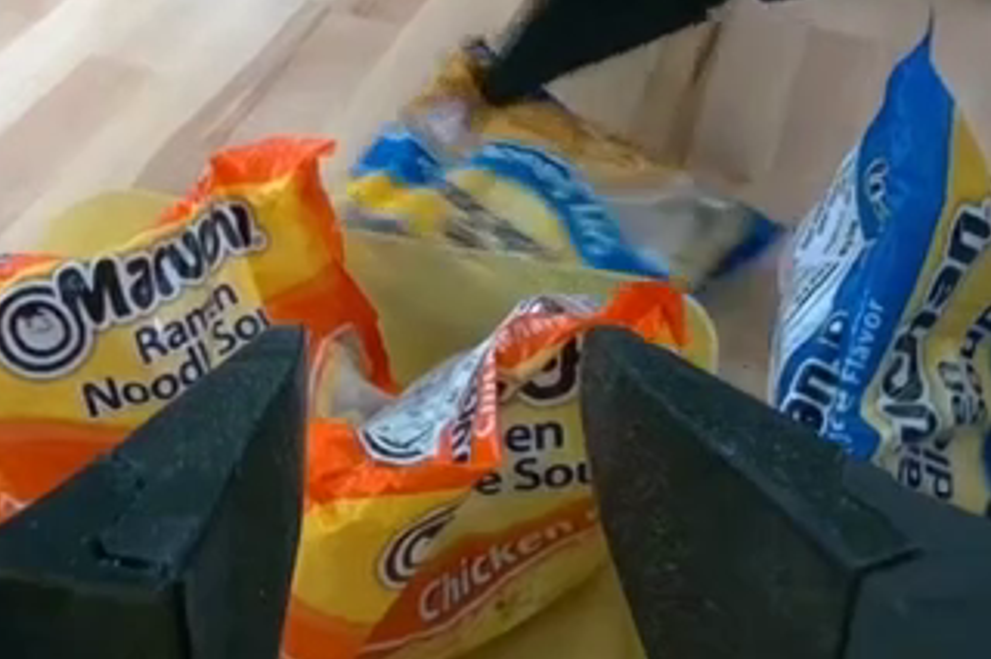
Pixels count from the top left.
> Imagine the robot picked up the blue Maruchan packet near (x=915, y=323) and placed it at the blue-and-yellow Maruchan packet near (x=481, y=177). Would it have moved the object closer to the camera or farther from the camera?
Farther
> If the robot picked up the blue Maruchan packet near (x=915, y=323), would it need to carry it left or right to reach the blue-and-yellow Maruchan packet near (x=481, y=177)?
Left
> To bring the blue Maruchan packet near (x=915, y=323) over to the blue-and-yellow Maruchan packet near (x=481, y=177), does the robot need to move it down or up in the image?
Up
